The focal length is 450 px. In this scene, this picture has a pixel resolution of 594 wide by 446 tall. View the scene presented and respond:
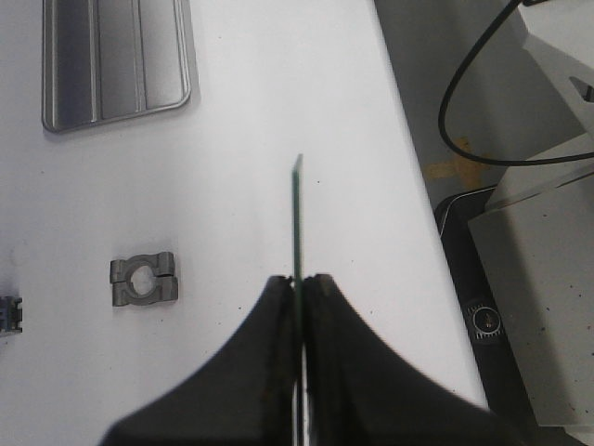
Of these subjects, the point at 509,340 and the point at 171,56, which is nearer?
the point at 171,56

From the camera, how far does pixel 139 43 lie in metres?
0.446

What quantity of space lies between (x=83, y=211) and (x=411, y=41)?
1.042 metres

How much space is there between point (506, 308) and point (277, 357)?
2.720 feet

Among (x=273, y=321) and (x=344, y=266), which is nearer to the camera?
(x=273, y=321)

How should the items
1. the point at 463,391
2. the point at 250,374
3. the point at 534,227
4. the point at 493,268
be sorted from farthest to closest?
the point at 493,268 → the point at 534,227 → the point at 463,391 → the point at 250,374

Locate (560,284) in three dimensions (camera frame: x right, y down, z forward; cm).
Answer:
(38.1, 12.0, 66.6)

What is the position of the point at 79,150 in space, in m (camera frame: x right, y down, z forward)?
(-0.202, -0.048, 0.424)

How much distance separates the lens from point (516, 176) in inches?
33.27

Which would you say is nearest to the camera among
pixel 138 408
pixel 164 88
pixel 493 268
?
pixel 138 408

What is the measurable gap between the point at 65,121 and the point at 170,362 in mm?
245

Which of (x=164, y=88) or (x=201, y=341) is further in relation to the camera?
(x=164, y=88)

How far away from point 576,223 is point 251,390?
68.8cm

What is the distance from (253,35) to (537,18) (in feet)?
0.811

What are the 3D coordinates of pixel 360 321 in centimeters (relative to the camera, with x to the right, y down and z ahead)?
(1.3, 2.5, 9.5)

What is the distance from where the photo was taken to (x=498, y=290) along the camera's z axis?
0.819m

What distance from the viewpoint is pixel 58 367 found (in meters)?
0.370

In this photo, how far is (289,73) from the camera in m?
0.416

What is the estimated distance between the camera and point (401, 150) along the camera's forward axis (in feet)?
1.241

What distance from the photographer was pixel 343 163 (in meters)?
0.384

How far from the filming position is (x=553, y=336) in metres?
0.695

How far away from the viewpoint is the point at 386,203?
0.368m

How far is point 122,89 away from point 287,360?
16.01 inches
